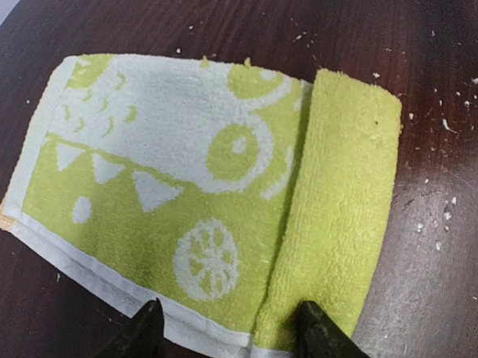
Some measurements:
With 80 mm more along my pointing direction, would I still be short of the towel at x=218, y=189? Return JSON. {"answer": false}
